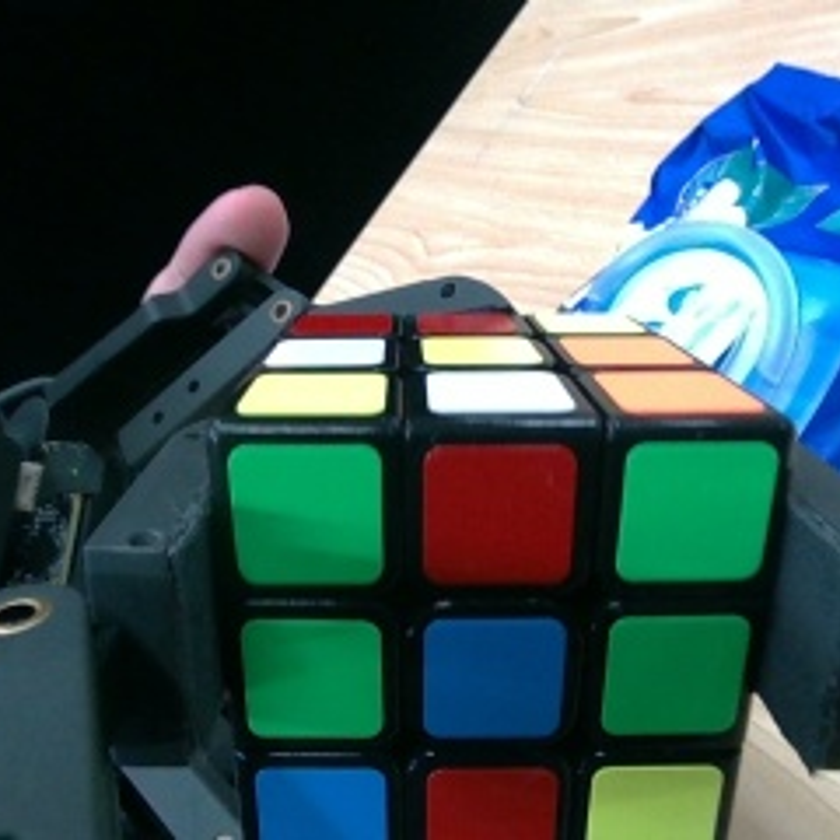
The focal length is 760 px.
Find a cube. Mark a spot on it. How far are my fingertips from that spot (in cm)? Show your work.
Where the fingertips would meet: pixel (471, 464), depth: about 11.2 cm
Cube: pixel (495, 526), depth: about 7.4 cm
Forward = object depth - fingertip depth = 7.4 - 11.2 = -3.8 cm
Right of the fingertips: about -0.1 cm
Down from the fingertips: about 0.4 cm
Distance = sqrt(forward^2 + right^2 + down^2) = sqrt((-3.8)^2 + (-0.1)^2 + 0.4^2) = 3.8 cm
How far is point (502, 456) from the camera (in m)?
0.072
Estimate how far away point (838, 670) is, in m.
0.066
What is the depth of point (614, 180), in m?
0.343
